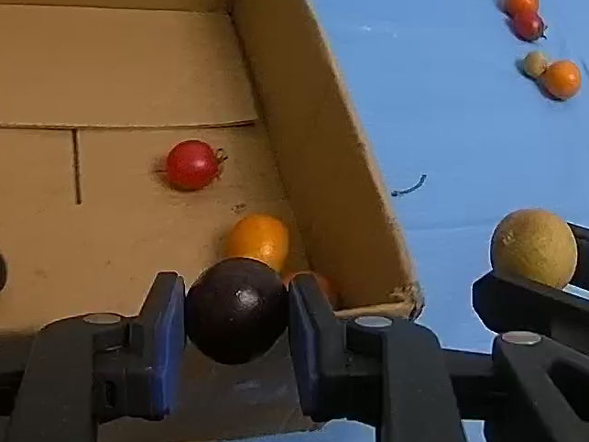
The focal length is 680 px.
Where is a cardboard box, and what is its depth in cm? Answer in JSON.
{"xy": [17, 60], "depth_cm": 47.2}
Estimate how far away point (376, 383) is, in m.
0.096
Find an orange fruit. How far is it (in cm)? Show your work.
Position in the image: (261, 238)
Opposite edges: (231, 231), (288, 248)
Span in the image = sqrt((288 - 231)^2 + (248 - 231)^2) = 59 px
True span ≈ 3.3 cm
Distance from the camera = focal length * true span / span in the image = 680 * 3.3 / 59 = 38.0 cm
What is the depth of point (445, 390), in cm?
8.1
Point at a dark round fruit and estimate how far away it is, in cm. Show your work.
Position in the image: (236, 313)
Opposite edges: (202, 275), (272, 345)
Span in the image = sqrt((272 - 202)^2 + (345 - 275)^2) = 99 px
True span ≈ 2.1 cm
Distance from the camera = focal length * true span / span in the image = 680 * 2.1 / 99 = 14.4 cm
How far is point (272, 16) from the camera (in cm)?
46.7
